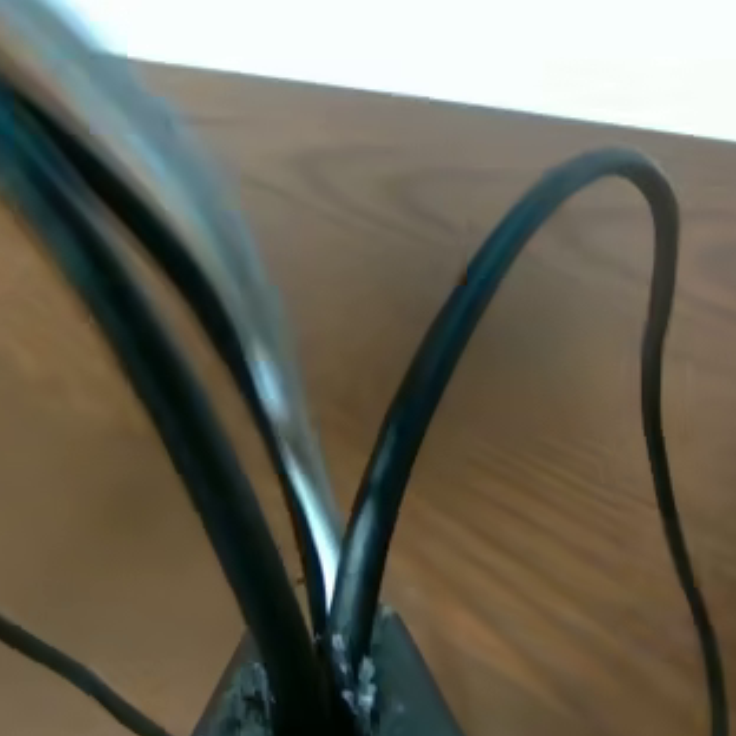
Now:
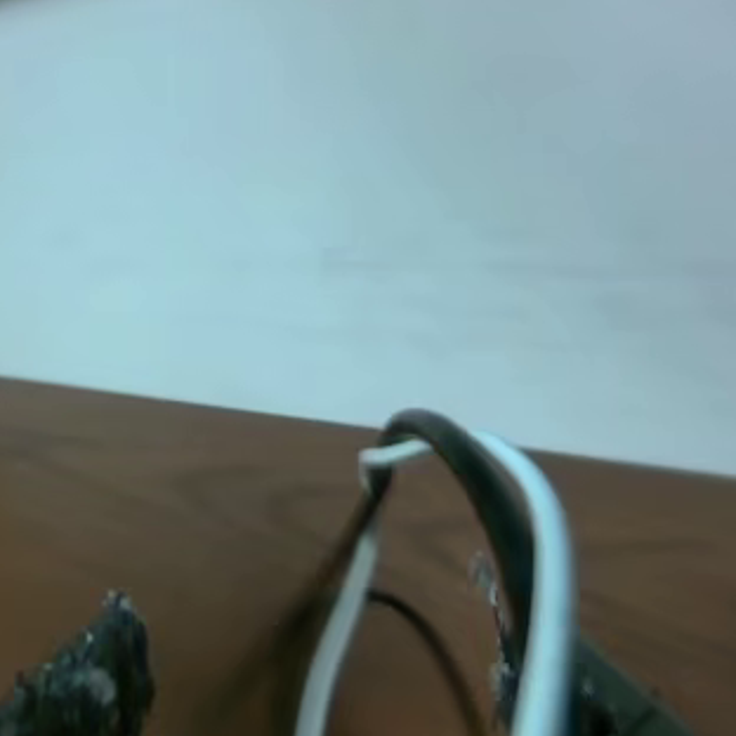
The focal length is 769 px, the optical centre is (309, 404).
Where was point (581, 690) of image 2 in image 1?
on the gripper
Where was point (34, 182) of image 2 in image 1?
out of view
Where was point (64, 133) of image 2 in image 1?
out of view
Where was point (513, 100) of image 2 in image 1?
out of view
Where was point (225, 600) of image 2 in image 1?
[336, 279]
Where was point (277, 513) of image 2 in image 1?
[401, 196]
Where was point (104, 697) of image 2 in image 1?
on the gripper
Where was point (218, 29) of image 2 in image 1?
out of view
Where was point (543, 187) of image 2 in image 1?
out of view
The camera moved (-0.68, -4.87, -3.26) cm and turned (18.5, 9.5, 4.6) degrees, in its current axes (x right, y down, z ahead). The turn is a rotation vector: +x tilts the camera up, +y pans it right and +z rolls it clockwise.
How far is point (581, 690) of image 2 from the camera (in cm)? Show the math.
In image 1: it moves with the camera, so can't triangulate
Depth ≈ 7.1 cm
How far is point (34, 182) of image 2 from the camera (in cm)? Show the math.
In image 1: out of view, so can't triangulate
Depth ≈ 67.0 cm
